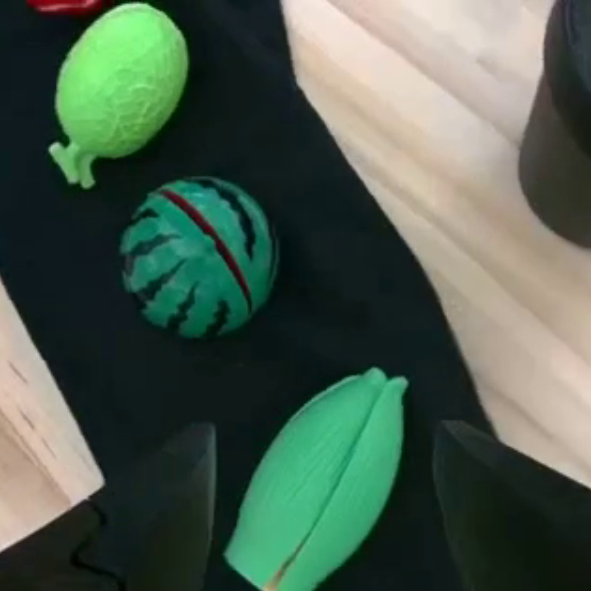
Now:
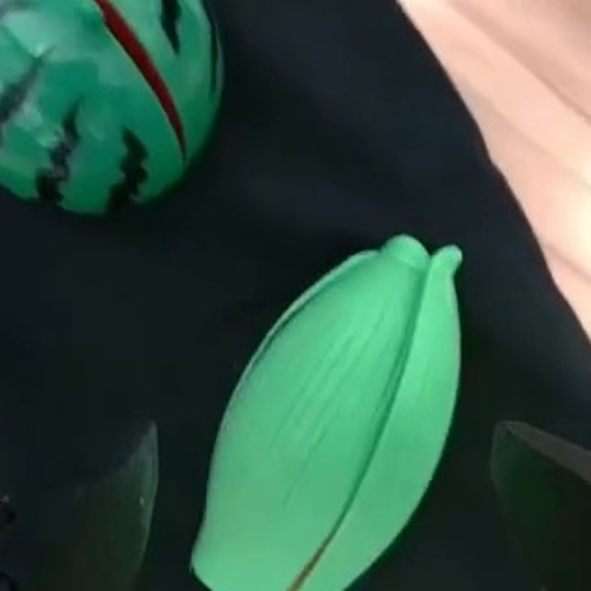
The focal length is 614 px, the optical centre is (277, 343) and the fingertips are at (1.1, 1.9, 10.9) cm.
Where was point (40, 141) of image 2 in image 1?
[175, 299]
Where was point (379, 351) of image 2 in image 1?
[345, 431]
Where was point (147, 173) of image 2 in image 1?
[227, 320]
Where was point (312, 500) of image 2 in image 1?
[298, 517]
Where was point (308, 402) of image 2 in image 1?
[301, 459]
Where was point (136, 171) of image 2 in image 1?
[222, 318]
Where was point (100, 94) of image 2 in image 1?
[209, 279]
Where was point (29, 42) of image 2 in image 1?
[179, 252]
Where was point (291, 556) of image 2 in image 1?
[279, 551]
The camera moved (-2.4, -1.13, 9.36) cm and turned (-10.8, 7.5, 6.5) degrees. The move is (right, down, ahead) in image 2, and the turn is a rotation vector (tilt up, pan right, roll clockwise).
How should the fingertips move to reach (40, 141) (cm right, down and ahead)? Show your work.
Same point in image 1: (175, 299)
Lens distortion: small
With the camera's turn undone = (175, 299) rotated by (10.8, -7.5, -6.5) degrees = (74, 194)
Parallax in y = 194 − 141 = 53 px
Pixels from centre = 194 − 343 = -149 px
Depth = (focal length × move down − pixels from centre × move ahead) / parallax = (614 × (-1.13) − (-149) × 9.36) / 53 = (-693.82 − (-1394.64)) / 53 = 700.82 / 53 = 13.2 cm
Right of the camera = (x − centre x) × depth / focal length = (40 − 277) × 13.2 / 614 = -5.1 cm
Down from the camera = (y − centre y) × depth / focal length = (141 − 343) × 13.2 / 614 = -4.3 cm
Offset = (right, down, depth) − fingertips = (-5.1, -4.3, 13.2) − (1.1, 1.9, 10.9) = (-6.2, -6.2, 2.3) cm
Would closing now pinch that exact spot? no
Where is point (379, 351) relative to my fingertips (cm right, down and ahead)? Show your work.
Same point in image 1: (345, 431)
Lens distortion: small
With the camera's turn undone = (345, 431) rotated by (10.8, -7.5, -6.5) degrees = (267, 311)
Parallax in x = 267 − 379 = -112 px
Pixels from centre = 267 − 277 = -10 px
Depth = (focal length × move right − pixels from centre × move ahead) / parallax = (614 × (-2.4) − (-10) × 9.36) / (-112) = (-1473.6 − (-93.6)) / (-112) = -1380 / (-112) = 12.3 cm
Right of the camera = (x − centre x) × depth / focal length = (379 − 277) × 12.3 / 614 = 2.0 cm
Down from the camera = (y − centre y) × depth / focal length = (351 − 343) × 12.3 / 614 = 0.2 cm
Offset = (right, down, depth) − fingertips = (2.0, 0.2, 12.3) − (1.1, 1.9, 10.9) = (0.9, -1.7, 1.4) cm
Would closing now pinch that exact spot? no
